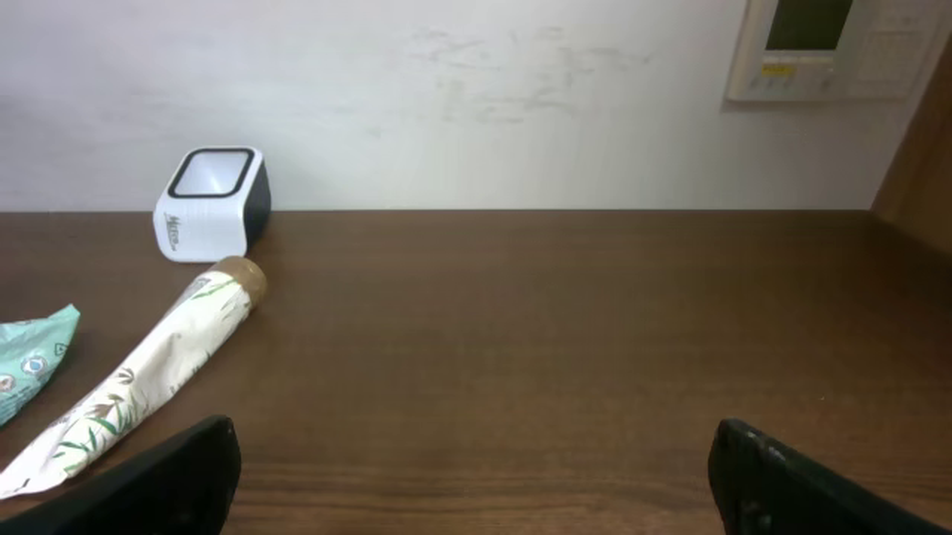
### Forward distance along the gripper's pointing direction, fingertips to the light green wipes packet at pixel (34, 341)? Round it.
Around 8 in forward.

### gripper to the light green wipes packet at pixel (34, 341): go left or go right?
I'm going with left.

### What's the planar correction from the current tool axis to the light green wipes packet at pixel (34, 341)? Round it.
The gripper should go 12 in left and 5 in down.

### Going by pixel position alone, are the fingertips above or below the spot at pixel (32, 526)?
The fingertips appear above the spot at pixel (32, 526) in the photo.

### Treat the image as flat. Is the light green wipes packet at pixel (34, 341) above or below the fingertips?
In the image, the light green wipes packet at pixel (34, 341) is above the fingertips.

